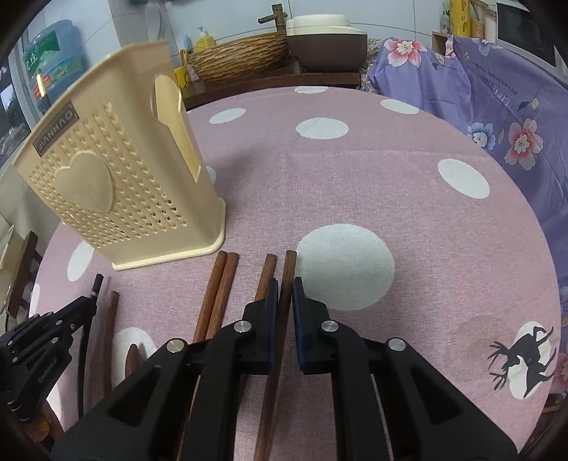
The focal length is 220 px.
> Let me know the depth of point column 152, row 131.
Approx. 87 millimetres
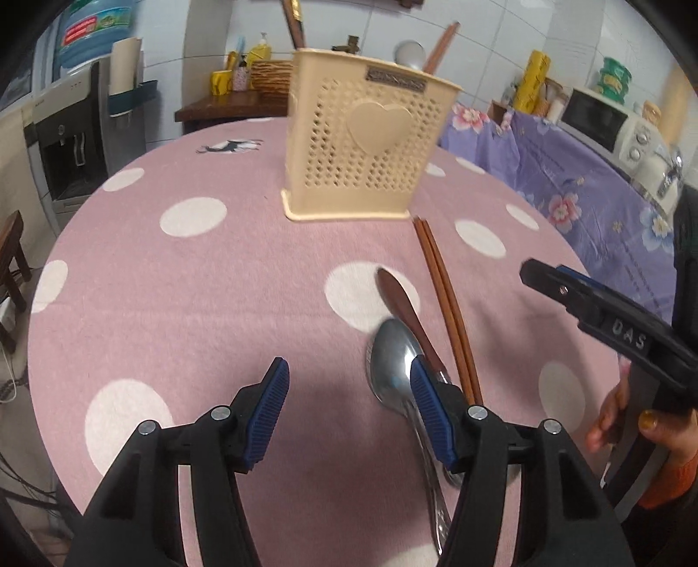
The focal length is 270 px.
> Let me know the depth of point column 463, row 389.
Approx. 157 millimetres
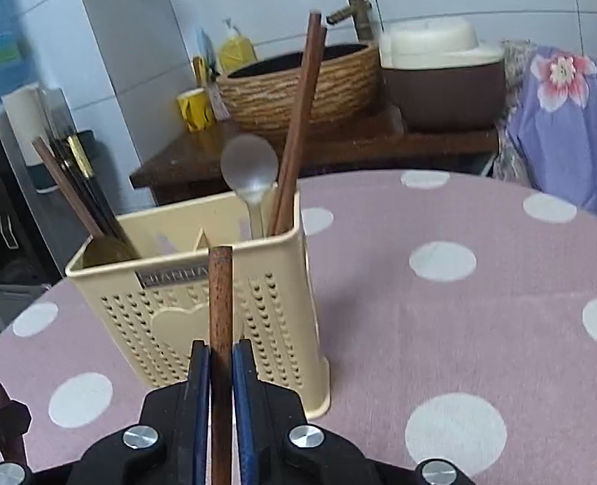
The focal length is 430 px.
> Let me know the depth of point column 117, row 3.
Approx. 888 millimetres
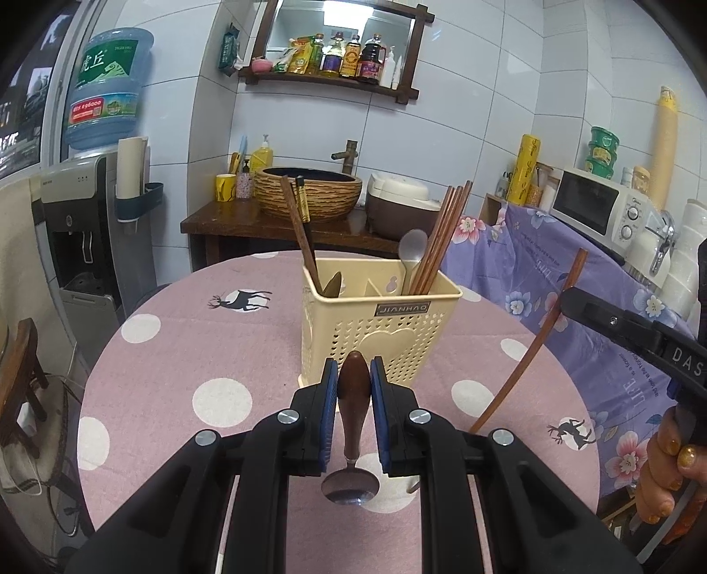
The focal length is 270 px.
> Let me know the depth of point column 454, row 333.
Approx. 453 millimetres
